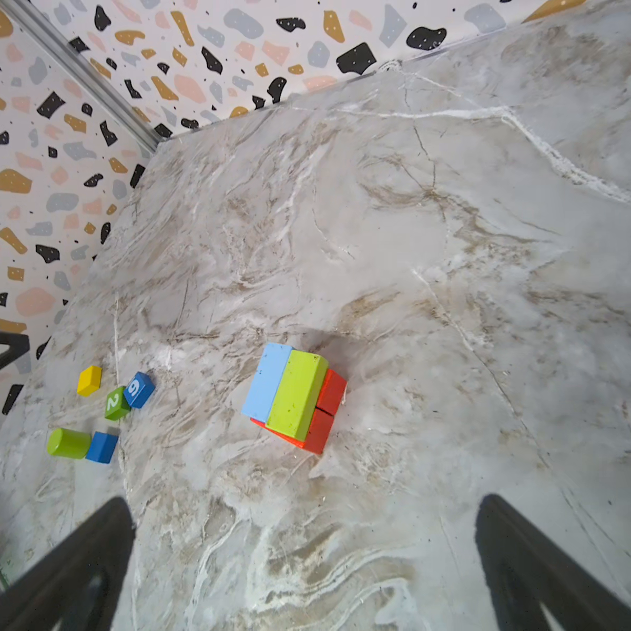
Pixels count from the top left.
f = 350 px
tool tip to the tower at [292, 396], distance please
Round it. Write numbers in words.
seventeen centimetres

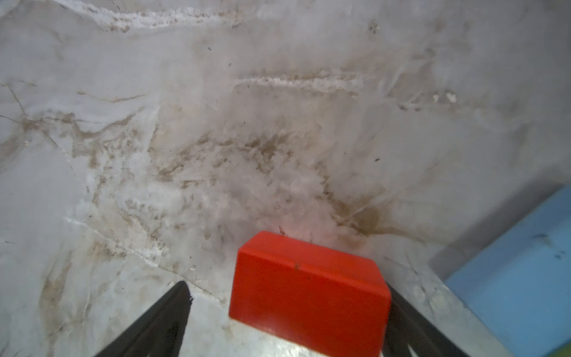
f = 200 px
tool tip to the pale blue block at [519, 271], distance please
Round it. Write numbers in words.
nine centimetres

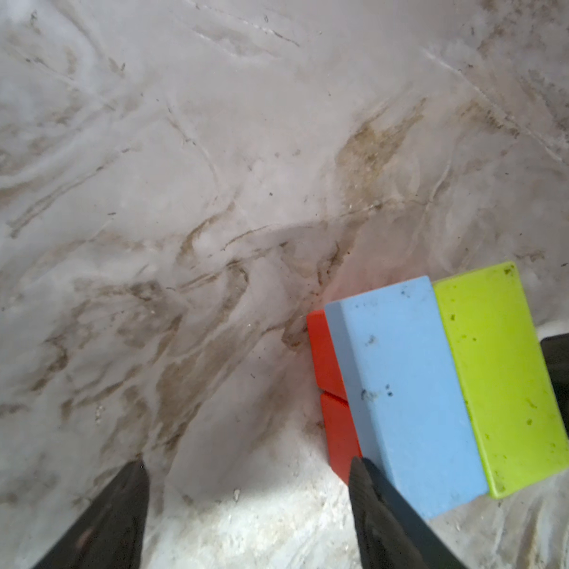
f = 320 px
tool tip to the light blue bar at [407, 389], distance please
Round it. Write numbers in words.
five centimetres

